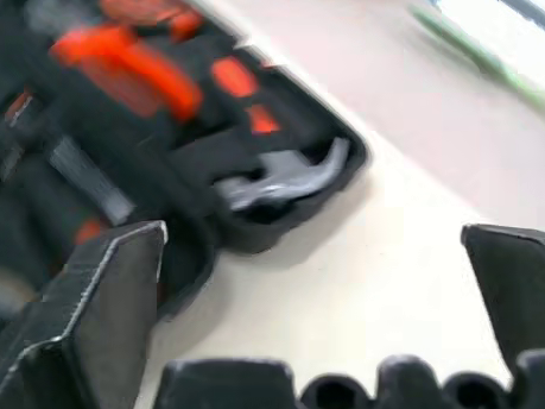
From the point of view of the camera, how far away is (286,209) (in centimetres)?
22.9

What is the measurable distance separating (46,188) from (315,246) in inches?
5.19

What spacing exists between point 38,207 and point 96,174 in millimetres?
27

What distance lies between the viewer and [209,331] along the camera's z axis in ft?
0.63

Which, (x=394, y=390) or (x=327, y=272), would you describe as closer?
(x=394, y=390)

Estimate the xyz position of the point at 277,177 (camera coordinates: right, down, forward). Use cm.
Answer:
(0.3, -1.3, 23.4)

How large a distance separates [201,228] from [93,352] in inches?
4.72

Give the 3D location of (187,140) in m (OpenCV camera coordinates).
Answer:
(-0.042, -0.031, 0.232)

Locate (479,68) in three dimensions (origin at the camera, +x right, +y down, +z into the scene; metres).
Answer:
(0.235, -0.154, 0.528)

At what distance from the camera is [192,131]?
238 millimetres

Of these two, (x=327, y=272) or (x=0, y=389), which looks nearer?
(x=0, y=389)

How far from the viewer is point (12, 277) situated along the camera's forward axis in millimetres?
160

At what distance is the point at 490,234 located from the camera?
0.298 ft

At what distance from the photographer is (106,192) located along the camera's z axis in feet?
0.64

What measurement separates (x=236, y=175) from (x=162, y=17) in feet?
0.41

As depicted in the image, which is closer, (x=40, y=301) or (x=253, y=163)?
(x=40, y=301)

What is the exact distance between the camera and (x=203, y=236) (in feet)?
0.59

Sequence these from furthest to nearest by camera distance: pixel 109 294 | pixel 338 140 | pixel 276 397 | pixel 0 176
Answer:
pixel 338 140 → pixel 0 176 → pixel 109 294 → pixel 276 397

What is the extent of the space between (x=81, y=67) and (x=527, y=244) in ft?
0.70

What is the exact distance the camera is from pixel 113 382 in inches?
2.70

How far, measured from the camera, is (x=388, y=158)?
13.23 inches

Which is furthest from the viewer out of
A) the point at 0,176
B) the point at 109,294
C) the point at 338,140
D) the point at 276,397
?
the point at 338,140

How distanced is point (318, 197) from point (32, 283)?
137 millimetres
